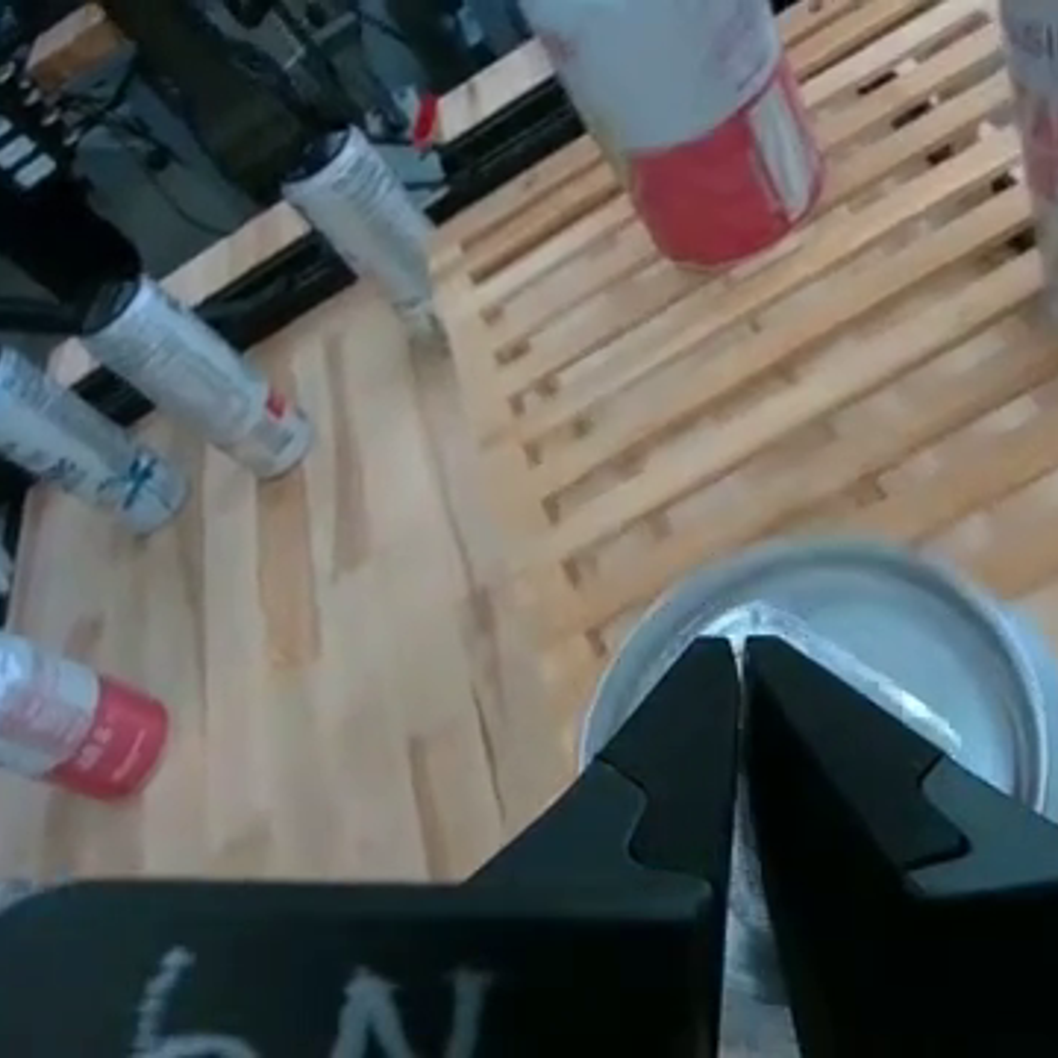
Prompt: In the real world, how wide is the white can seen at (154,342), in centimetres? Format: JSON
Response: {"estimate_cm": 5.6}

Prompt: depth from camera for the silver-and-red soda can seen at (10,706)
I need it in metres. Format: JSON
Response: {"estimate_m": 0.485}

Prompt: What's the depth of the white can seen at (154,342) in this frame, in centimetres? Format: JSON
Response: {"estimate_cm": 56.5}

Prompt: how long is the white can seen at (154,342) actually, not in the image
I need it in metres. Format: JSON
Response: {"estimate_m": 0.152}

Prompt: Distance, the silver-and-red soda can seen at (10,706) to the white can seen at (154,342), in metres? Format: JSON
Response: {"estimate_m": 0.219}

